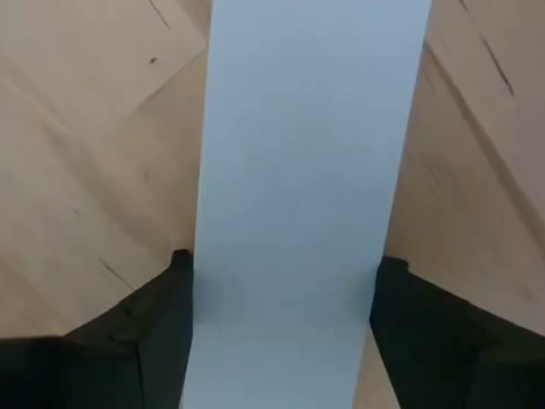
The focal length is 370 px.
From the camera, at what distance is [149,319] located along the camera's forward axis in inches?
2.53

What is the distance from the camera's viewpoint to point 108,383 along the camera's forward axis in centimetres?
4.8

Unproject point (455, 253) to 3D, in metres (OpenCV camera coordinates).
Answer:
(0.053, 0.014, 0.111)

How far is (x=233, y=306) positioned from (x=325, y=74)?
0.059 m

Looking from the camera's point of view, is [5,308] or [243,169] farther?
[5,308]

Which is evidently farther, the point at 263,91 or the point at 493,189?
the point at 493,189

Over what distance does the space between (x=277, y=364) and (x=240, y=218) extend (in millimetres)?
40

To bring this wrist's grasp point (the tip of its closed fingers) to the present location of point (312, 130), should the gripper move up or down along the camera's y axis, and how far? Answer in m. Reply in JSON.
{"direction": "up", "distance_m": 0.036}

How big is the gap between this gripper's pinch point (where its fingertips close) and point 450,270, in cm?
5.0

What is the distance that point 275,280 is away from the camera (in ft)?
0.297

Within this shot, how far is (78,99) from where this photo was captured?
0.291ft

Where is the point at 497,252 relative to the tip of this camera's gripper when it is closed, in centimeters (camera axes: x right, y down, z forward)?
(6.4, -0.5, 0.2)

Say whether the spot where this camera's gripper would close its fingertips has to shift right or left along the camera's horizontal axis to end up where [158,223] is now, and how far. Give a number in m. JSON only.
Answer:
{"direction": "left", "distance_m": 0.034}

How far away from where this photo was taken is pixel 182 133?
0.298 ft

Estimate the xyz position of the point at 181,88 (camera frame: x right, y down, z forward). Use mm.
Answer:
(-22, -28, 87)

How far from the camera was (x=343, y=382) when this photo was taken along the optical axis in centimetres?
9.9

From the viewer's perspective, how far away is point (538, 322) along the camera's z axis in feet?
0.394

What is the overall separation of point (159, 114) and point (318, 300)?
0.202 ft

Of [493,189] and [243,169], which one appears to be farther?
[493,189]

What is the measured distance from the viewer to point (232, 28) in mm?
77

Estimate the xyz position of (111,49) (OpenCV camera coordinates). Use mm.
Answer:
(-39, -38, 86)

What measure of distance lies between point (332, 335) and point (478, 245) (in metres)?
0.052

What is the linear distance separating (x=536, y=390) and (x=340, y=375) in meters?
0.053

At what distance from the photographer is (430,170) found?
0.336 ft

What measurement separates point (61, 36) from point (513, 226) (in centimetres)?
13.1
